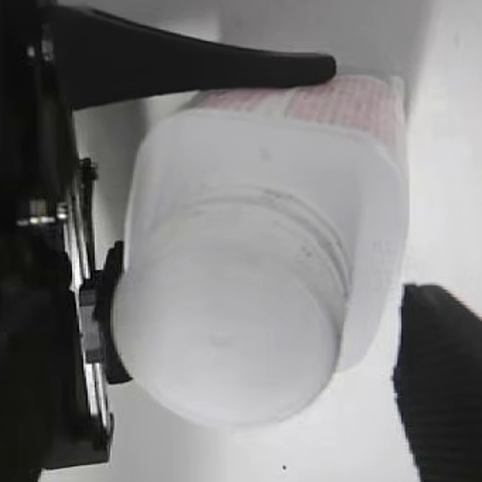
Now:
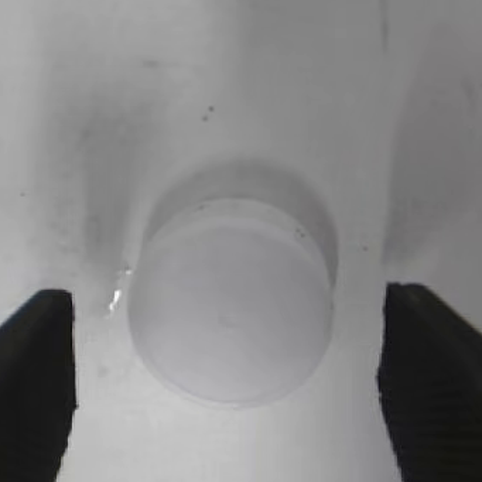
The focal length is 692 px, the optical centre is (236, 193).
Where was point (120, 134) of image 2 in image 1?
out of view
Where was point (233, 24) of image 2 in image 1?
out of view
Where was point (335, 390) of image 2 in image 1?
out of view
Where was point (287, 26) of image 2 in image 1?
out of view
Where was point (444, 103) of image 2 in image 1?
out of view
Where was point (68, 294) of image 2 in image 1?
on the gripper
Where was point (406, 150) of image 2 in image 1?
out of view
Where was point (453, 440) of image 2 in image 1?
on the gripper
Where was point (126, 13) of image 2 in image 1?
out of view
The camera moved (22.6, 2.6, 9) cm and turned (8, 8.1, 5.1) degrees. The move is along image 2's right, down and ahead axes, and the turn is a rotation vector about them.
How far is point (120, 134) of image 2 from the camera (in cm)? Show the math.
Match in image 1: out of view, so can't triangulate
Estimated depth ≈ 12.5 cm
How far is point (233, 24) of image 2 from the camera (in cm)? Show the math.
Match in image 1: out of view, so can't triangulate
Estimated depth ≈ 11.8 cm
